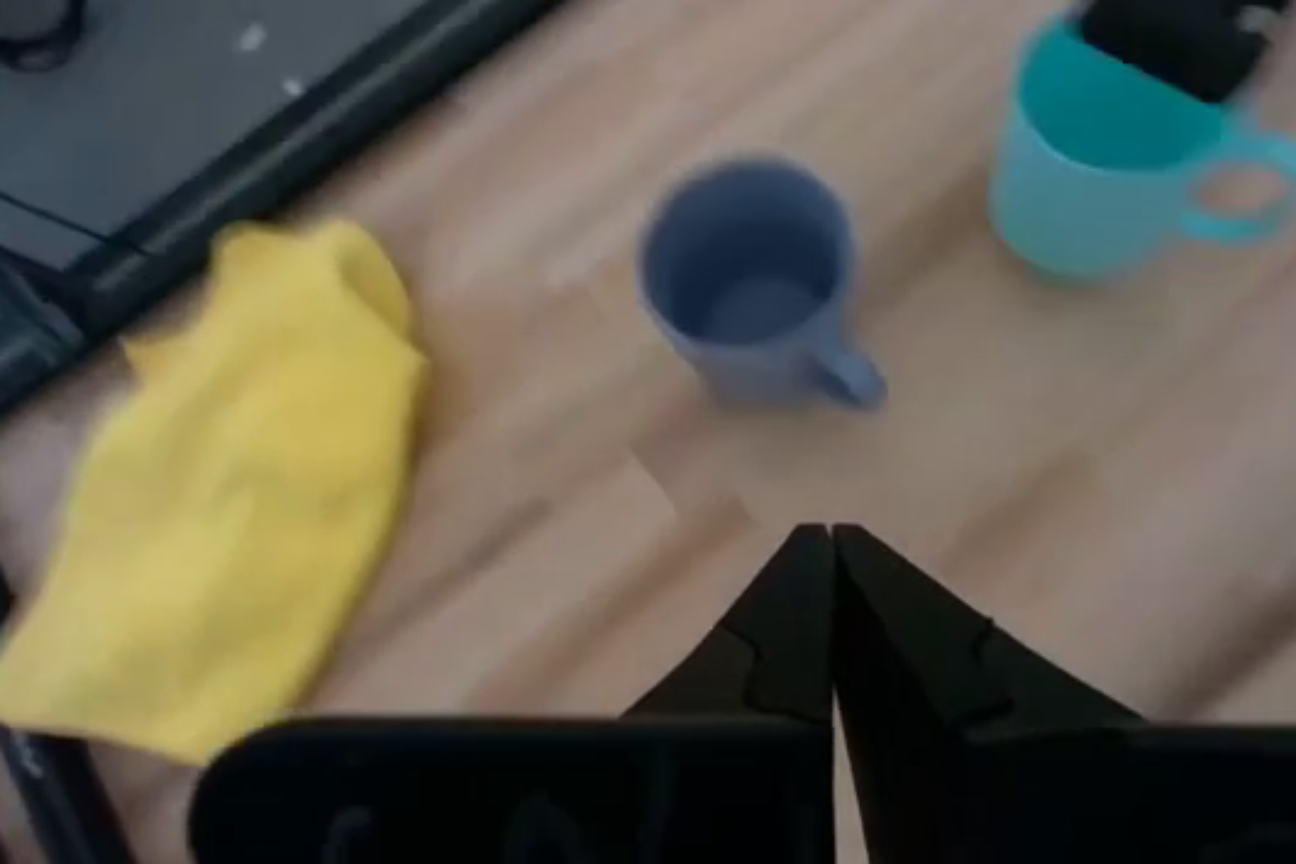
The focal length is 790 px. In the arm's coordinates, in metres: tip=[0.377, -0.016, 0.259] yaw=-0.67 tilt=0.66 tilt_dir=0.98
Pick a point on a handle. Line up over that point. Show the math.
Handle: pixel (853, 384)
Going straight down, the gripper lands at: (818, 652)
Error right in the picture ≈ 0.016 m
Error up in the picture ≈ 0.098 m
Picture right, in the arm's axes = (cos(yaw), sin(yaw)) = (cos(-0.67), sin(-0.67)) = (0.784, -0.621)
Picture up, in the arm's axes = (-sin(yaw), cos(yaw)) = (0.621, 0.784)
Move = error right * picture right + error up * picture up = 0.016 * (0.784, -0.621) + 0.098 * (0.621, 0.784) = (0.073, 0.067) m
New position = tip + move = (0.377, -0.016) + (0.073, 0.067) = (0.450, 0.051) m
Length of the move = sqrt(0.073^2 + 0.067^2) = 0.099 m
Lined up already (within 0.02 m)? 0.099 >= 0.02, so no
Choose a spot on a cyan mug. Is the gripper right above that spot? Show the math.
Cyan mug: pixel (1119, 145)
Going straight down, the gripper lands at: (818, 652)
Error right in the picture ≈ 0.140 m
Error up in the picture ≈ 0.217 m
Picture right, in the arm's axes = (cos(yaw), sin(yaw)) = (cos(-0.67), sin(-0.67)) = (0.784, -0.621)
Picture up, in the arm's axes = (-sin(yaw), cos(yaw)) = (0.621, 0.784)
Move = error right * picture right + error up * picture up = 0.140 * (0.784, -0.621) + 0.217 * (0.621, 0.784) = (0.245, 0.083) m
New position = tip + move = (0.377, -0.016) + (0.245, 0.083) = (0.622, 0.067) m
Length of the move = sqrt(0.245^2 + 0.083^2) = 0.259 m
Lined up (within 0.02 m)? 0.259 >= 0.02, so no
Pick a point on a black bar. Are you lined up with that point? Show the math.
Black bar: pixel (72, 813)
Going straight down, the gripper lands at: (818, 652)
Error right in the picture ≈ -0.350 m
Error up in the picture ≈ -0.072 m
Picture right, in the arm's axes = (cos(yaw), sin(yaw)) = (cos(-0.67), sin(-0.67)) = (0.784, -0.621)
Picture up, in the arm's axes = (-sin(yaw), cos(yaw)) = (0.621, 0.784)
Move = error right * picture right + error up * picture up = -0.350 * (0.784, -0.621) + (-0.072) * (0.621, 0.784) = (-0.319, 0.161) m
New position = tip + move = (0.377, -0.016) + (-0.319, 0.161) = (0.058, 0.145) m
Length of the move = sqrt((-0.319)^2 + 0.161^2) = 0.357 m
Lined up (within 0.02 m)? 0.357 >= 0.02, so no
